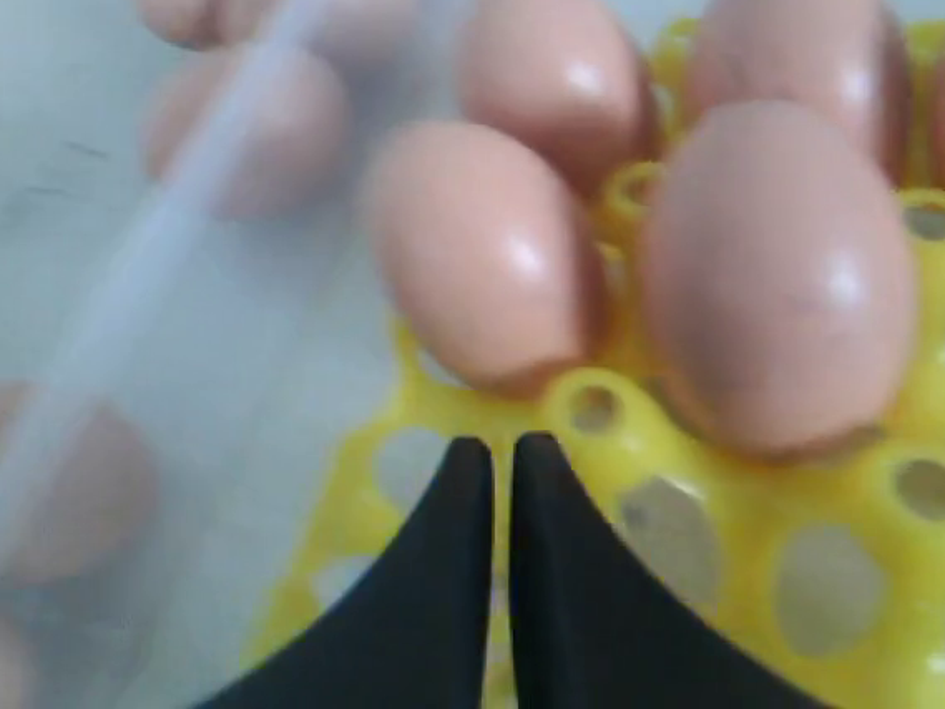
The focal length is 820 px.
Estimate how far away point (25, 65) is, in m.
0.331
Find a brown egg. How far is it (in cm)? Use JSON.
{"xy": [801, 29], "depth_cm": 15.3}
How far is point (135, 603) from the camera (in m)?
0.193
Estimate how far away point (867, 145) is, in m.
0.150
